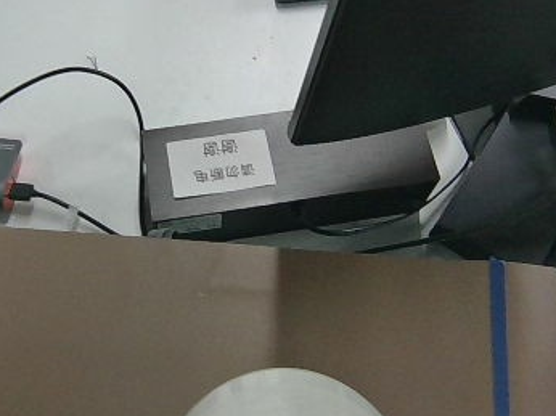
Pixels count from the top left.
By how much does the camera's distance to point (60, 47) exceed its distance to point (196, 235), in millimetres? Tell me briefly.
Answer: Depth difference is 98 mm.
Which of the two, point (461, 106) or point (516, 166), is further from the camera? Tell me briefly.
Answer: I'd go with point (516, 166).
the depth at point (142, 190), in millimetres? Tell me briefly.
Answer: It's roughly 636 mm from the lens.
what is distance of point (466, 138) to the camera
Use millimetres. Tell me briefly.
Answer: Looks like 675 mm.
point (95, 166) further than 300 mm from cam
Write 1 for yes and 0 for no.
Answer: 1
